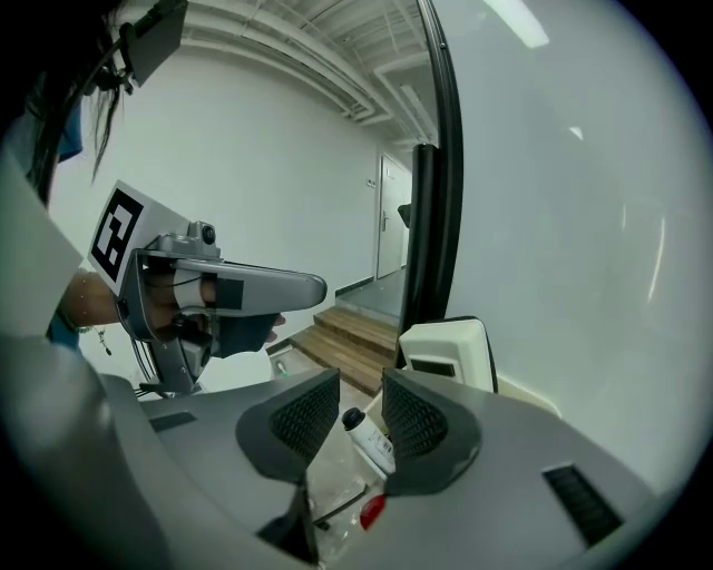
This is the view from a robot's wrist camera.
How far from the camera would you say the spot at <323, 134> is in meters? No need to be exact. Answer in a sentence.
From where the picture was taken, the spot at <323, 134> is about 1.4 m away.
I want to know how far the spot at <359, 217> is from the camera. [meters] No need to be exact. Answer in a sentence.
The depth at the spot at <359, 217> is 2.2 m.
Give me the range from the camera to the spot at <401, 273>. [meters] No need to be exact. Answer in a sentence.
Seen from the camera, the spot at <401, 273> lies at a depth of 3.3 m.
